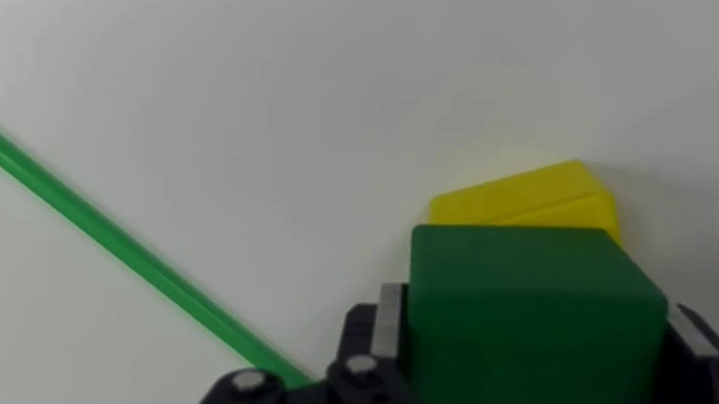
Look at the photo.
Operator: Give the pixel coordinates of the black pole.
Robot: Black pole not found
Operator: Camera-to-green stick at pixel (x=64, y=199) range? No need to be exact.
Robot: Approx. 24cm
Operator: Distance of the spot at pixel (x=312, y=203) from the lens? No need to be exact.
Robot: Approx. 23cm
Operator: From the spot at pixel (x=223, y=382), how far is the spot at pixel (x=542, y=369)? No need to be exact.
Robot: Approx. 7cm
